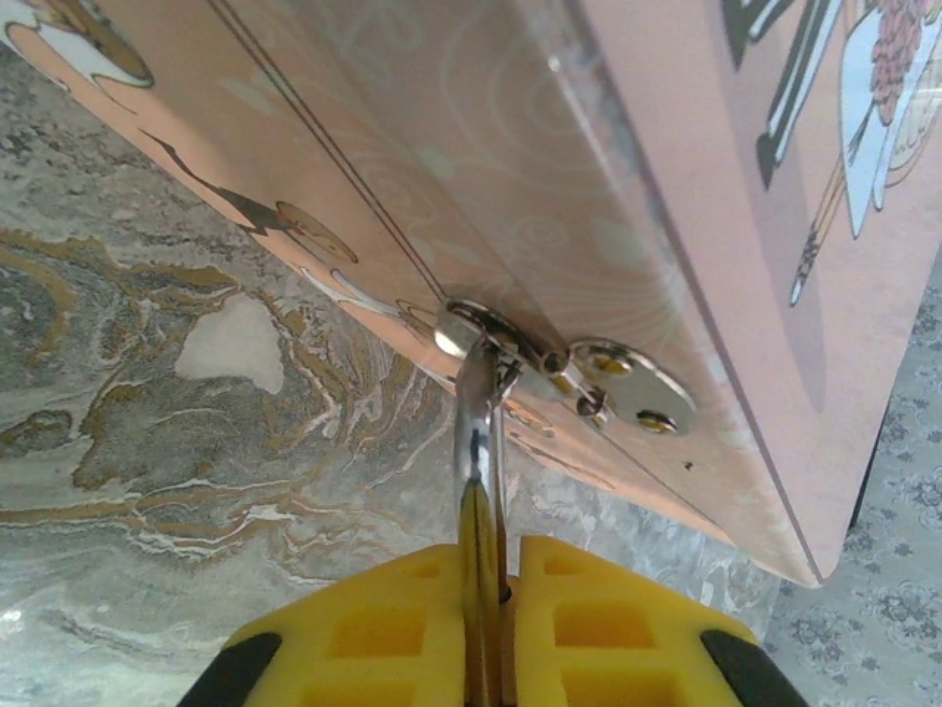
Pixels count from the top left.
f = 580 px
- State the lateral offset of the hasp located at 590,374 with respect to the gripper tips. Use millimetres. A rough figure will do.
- Right by 14 mm.
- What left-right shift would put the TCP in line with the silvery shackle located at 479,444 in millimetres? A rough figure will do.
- Left by 1 mm.
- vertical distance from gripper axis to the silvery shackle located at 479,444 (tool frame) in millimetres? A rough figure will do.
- Up by 32 mm.
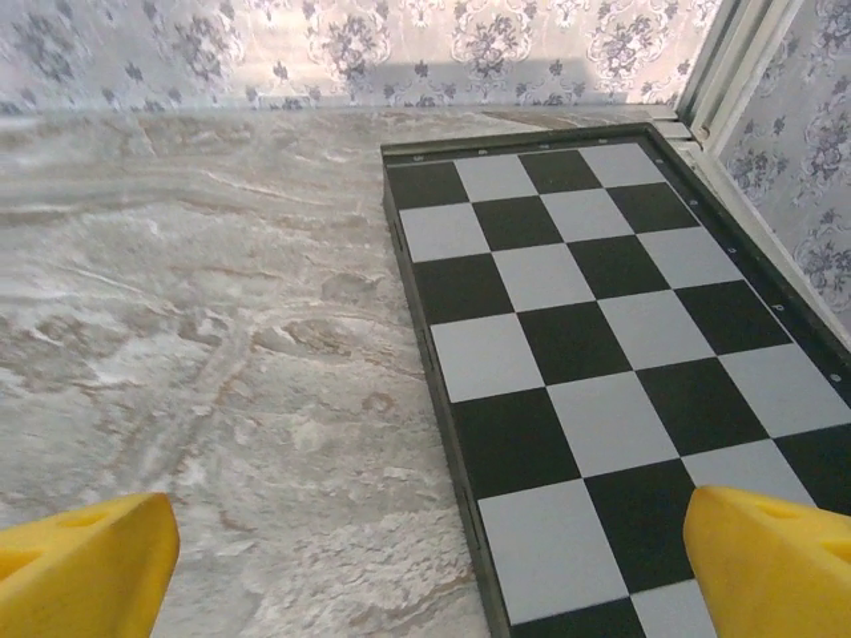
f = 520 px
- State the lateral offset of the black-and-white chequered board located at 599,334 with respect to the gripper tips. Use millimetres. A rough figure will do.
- Right by 76 mm.
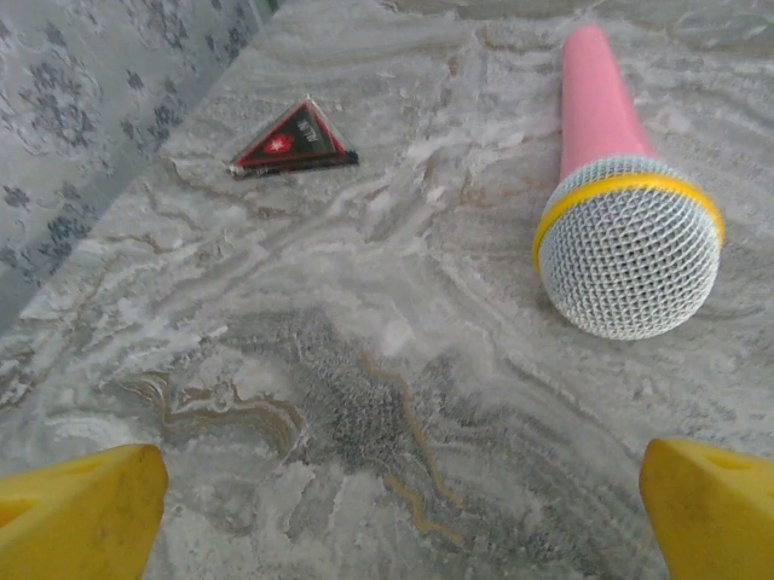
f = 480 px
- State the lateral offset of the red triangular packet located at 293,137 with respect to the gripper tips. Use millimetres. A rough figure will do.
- Left by 56 mm.
